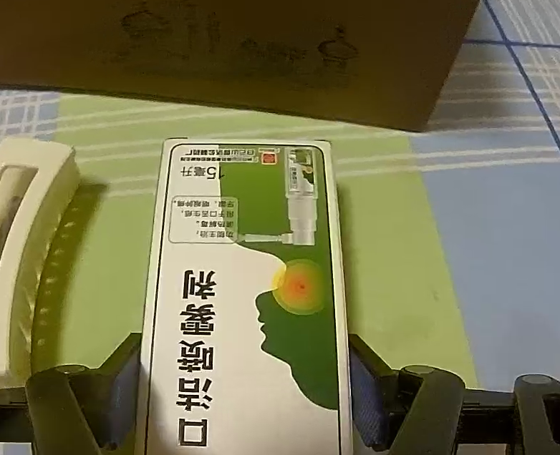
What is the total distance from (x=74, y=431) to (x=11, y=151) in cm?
13.0

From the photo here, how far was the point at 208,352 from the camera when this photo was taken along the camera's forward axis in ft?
0.398

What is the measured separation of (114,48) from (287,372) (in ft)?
0.459

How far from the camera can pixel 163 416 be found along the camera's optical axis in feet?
0.371

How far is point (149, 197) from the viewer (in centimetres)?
19.4

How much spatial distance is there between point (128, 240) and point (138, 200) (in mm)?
17

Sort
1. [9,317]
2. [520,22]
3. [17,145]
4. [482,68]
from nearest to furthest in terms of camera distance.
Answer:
1. [9,317]
2. [17,145]
3. [482,68]
4. [520,22]

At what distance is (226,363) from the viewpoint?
0.120 m

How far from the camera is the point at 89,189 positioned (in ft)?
0.639

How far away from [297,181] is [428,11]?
0.074m

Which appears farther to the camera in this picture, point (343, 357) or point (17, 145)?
point (17, 145)

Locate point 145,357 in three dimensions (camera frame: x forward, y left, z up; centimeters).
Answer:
(12.0, 3.1, -3.0)

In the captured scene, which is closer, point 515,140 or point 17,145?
point 17,145

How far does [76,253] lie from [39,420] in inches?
4.50

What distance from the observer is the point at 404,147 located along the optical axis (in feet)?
0.695

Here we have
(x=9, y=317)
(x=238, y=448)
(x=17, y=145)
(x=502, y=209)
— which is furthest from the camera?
(x=502, y=209)

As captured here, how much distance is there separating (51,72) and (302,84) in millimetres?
106

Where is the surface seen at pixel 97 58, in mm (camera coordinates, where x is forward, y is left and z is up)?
(197, 72, 67)

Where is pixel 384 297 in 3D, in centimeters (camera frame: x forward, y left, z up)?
(18.0, -3.6, -2.4)

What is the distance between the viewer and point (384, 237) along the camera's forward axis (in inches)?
7.54

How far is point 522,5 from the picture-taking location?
10.53 inches

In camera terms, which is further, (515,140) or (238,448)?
(515,140)

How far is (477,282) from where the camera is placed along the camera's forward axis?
18.5cm
